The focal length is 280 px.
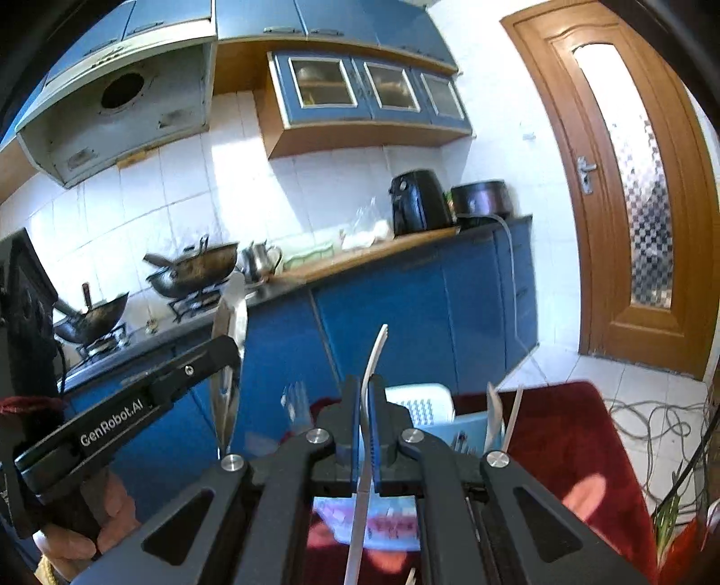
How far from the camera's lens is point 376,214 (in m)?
1.09

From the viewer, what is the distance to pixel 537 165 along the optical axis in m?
1.05

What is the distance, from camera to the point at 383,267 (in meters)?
0.80

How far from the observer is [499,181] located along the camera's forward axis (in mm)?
1127

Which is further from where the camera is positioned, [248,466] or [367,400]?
[367,400]

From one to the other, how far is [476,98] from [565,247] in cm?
97.3

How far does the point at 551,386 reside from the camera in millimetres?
385

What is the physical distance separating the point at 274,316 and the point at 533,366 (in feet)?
4.42

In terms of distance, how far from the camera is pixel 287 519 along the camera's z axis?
0.160 feet

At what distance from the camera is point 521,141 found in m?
1.06

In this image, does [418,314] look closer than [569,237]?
Yes

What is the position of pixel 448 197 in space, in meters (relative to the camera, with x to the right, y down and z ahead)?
(0.505, -0.660, 1.433)

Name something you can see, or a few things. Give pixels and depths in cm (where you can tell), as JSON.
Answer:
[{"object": "flat white plastic fork", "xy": [374, 355]}, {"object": "pale blue plastic basket", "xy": [455, 420], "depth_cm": 22.7}]

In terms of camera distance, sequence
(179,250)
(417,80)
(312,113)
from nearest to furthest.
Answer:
(312,113) → (179,250) → (417,80)

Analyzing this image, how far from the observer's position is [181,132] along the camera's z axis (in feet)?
2.56

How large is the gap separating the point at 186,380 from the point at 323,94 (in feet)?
3.71

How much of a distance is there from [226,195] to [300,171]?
35.6 cm

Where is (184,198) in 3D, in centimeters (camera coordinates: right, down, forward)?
(-72.3, -46.8, 89.3)
